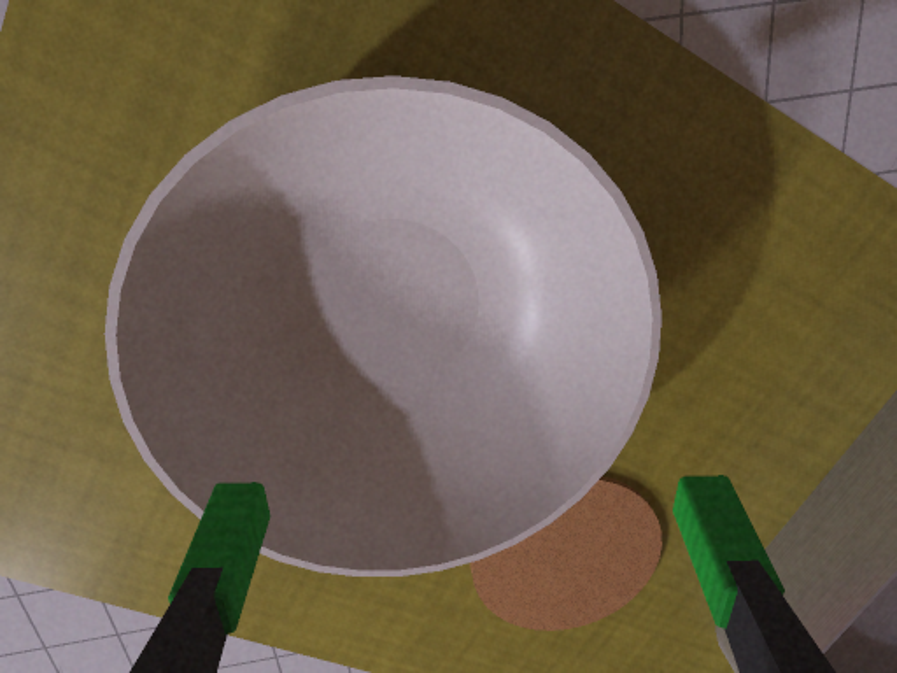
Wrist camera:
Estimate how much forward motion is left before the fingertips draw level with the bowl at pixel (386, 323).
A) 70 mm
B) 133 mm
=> B)
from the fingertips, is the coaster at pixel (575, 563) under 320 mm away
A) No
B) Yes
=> B)
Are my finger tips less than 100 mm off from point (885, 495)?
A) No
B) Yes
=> A)
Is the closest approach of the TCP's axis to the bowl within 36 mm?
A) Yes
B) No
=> B)
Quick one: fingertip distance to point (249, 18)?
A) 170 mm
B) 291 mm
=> A)
